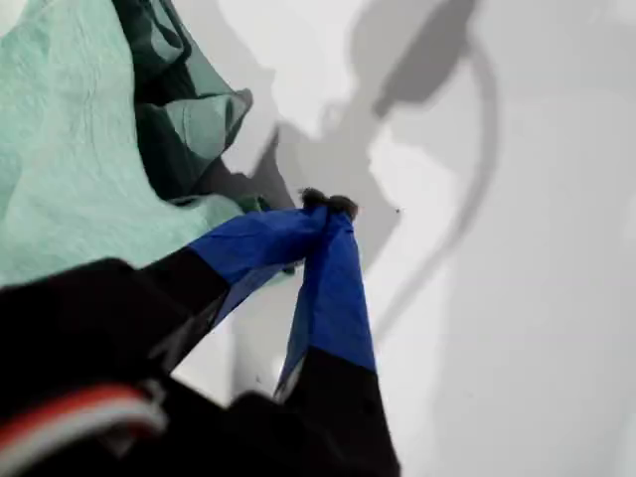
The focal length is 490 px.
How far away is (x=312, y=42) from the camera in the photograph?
0.244 m

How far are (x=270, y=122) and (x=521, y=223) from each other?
0.136m

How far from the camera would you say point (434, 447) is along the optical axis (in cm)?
26.9

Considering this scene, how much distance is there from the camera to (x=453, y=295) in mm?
253

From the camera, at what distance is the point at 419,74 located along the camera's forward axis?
0.779 ft

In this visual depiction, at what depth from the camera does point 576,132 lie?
0.230 meters

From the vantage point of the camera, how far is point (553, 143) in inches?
9.15

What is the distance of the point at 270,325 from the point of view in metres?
0.274

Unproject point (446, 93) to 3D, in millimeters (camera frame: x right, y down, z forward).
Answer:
(64, -70, 237)

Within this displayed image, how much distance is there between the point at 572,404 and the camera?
0.252 metres

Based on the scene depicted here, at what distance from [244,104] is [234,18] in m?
0.043

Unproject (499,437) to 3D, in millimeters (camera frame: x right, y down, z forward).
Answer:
(98, 106, 262)

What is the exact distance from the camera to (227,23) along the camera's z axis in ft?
0.823

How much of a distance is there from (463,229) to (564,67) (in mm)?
86

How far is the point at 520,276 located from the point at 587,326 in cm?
4.1

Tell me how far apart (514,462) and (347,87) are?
21.6 centimetres

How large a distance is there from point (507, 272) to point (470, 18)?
12.4cm

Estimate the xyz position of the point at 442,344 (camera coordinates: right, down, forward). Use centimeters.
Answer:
(6.8, 5.6, 25.8)
